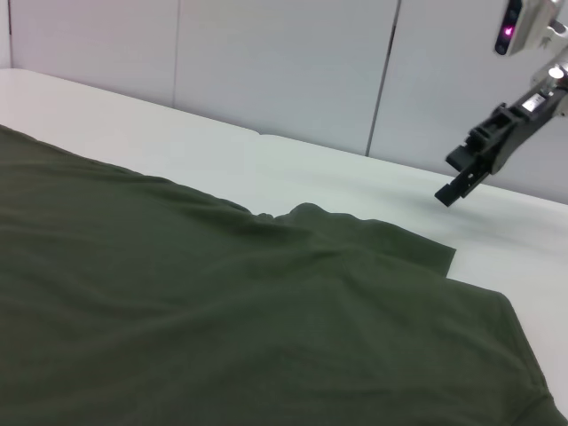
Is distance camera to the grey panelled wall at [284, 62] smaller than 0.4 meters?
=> Nope
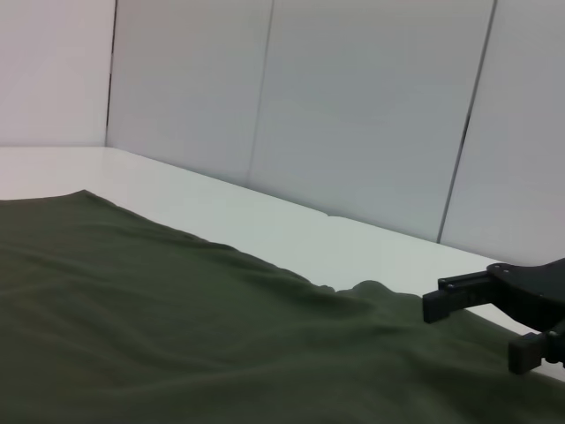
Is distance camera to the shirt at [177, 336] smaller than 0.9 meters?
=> Yep
